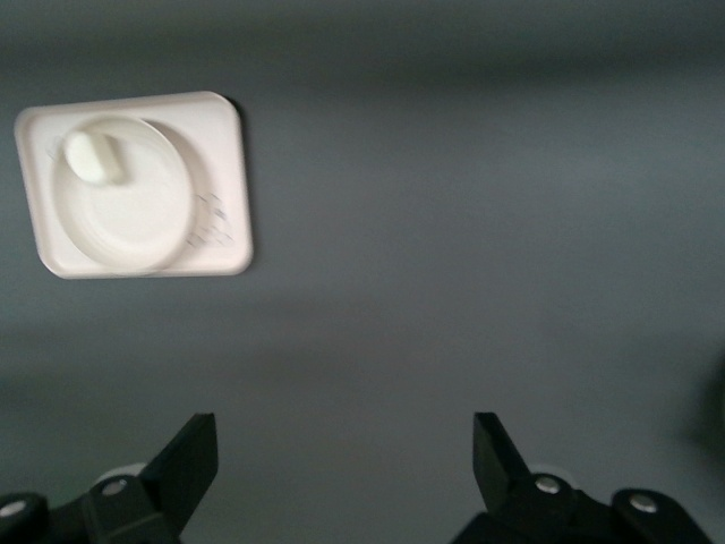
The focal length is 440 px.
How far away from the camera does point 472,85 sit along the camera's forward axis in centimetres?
48.5

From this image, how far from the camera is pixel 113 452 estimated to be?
64.9 cm

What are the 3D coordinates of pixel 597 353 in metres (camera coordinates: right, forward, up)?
(0.278, 0.522, -0.095)

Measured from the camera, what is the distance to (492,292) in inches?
20.70

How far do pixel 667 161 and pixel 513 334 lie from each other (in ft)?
0.831

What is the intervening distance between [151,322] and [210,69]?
0.339 m

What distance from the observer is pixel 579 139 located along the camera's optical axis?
1.575 feet

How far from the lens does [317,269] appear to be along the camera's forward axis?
55.1 centimetres

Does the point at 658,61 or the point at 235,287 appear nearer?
the point at 658,61

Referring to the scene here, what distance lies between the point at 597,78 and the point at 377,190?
0.870 ft

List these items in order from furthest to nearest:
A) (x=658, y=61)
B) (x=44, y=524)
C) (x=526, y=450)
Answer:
(x=526, y=450)
(x=658, y=61)
(x=44, y=524)

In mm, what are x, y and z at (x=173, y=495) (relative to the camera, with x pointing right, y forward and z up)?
(-53, 121, -62)

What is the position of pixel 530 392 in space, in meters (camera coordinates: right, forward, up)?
(0.205, 0.543, -0.148)

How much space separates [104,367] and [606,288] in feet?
2.216

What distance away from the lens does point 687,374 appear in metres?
0.512

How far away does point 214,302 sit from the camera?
57.9 centimetres

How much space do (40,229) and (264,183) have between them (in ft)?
1.069

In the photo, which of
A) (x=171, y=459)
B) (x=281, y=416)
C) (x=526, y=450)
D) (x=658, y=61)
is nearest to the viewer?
(x=171, y=459)

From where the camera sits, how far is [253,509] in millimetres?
634

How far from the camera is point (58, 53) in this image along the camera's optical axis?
1.800 feet

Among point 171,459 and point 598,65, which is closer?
point 171,459

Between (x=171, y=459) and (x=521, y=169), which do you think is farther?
(x=521, y=169)

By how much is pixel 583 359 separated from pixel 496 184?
0.776 ft
